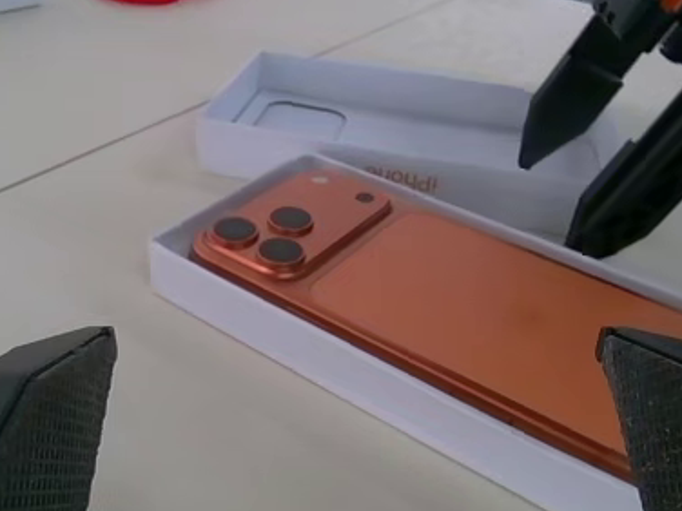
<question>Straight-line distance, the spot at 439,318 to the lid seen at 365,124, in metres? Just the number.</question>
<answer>0.172</answer>
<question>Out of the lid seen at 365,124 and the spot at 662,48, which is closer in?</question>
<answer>spot at 662,48</answer>
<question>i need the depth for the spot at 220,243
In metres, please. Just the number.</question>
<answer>0.232</answer>
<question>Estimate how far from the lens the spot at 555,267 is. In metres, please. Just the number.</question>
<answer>0.239</answer>
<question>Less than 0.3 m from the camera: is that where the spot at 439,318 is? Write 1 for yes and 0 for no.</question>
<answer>1</answer>
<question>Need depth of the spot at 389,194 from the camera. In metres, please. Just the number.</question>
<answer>0.273</answer>
